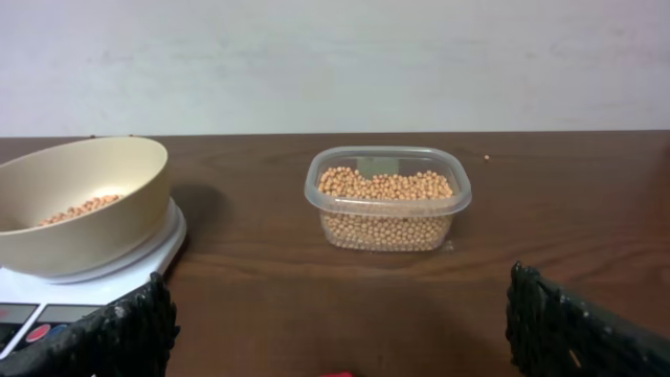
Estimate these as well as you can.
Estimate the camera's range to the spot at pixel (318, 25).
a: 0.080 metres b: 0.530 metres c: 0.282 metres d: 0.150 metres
b
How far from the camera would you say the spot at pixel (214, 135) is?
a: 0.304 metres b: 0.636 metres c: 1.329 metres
b
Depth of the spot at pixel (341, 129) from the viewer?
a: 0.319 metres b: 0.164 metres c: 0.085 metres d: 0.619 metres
d
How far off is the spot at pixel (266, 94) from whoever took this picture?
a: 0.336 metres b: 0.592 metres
b
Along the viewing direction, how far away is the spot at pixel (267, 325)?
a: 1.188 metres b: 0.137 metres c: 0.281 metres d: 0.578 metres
c
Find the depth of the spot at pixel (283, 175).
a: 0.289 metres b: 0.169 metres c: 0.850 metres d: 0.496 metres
d
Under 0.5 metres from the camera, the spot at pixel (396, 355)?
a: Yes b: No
a
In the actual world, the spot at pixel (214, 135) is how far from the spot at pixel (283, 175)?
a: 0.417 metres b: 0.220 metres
b
